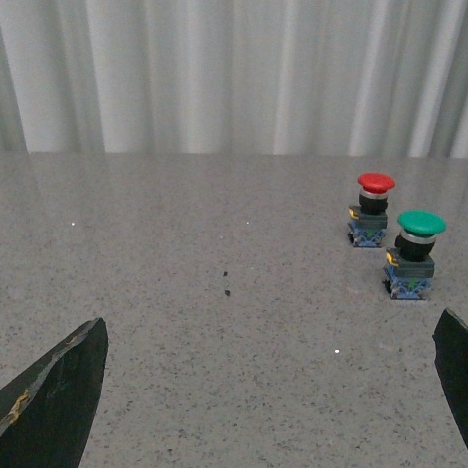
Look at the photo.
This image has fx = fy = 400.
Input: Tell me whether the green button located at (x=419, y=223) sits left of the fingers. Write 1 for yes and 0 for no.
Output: 0
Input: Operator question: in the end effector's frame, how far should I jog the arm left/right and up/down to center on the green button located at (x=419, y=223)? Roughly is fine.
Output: Right 0.15 m, then down 0.08 m
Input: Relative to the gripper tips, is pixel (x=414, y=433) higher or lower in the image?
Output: Lower
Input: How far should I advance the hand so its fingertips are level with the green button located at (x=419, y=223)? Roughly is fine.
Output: Approx. 0.21 m
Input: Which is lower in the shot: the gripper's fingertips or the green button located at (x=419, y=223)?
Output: The gripper's fingertips
